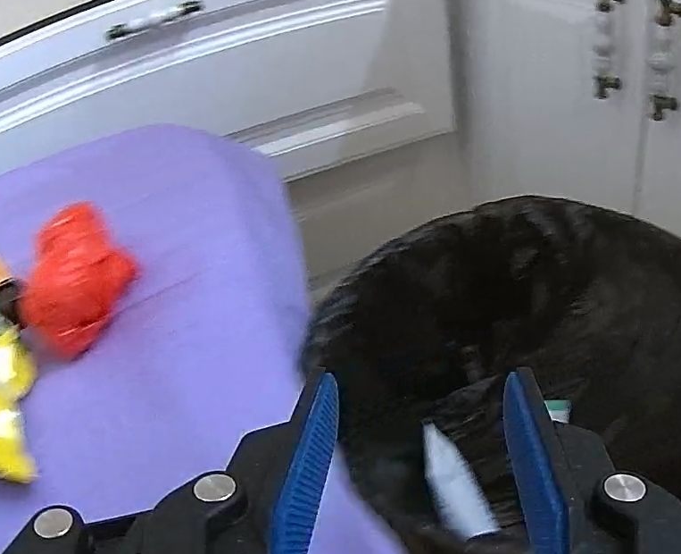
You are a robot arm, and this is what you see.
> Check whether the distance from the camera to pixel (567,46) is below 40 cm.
no
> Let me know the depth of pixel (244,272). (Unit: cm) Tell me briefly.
Measured from the camera, pixel (244,272) is 26.7 cm away.
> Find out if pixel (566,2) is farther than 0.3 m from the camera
yes
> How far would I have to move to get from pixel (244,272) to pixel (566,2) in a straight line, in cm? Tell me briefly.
The estimated distance from pixel (566,2) to pixel (244,272) is 48.0 cm.
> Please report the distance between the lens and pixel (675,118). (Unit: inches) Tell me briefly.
From the viewpoint of this photo, pixel (675,118) is 17.0 in away.
